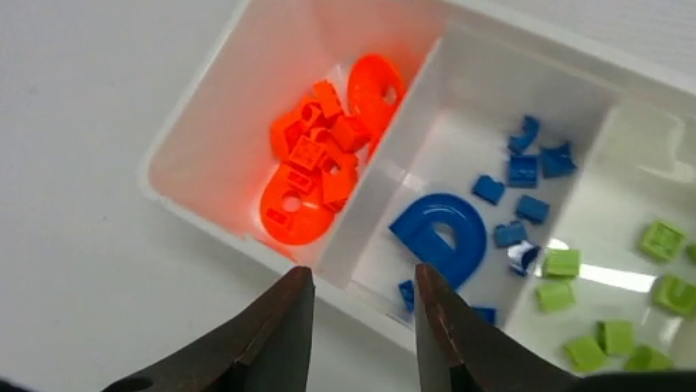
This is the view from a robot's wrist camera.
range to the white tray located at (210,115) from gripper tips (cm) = 16
